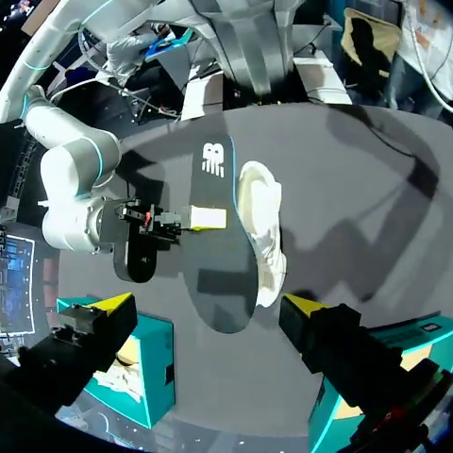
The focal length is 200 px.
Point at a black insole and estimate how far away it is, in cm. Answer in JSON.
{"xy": [220, 264], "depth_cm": 22.4}
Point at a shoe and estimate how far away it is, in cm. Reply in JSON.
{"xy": [260, 192], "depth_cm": 39.4}
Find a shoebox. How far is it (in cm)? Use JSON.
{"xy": [136, 387], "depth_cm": 37.7}
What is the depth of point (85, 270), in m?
0.609
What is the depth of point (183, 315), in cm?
46.4
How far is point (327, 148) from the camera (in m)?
0.424
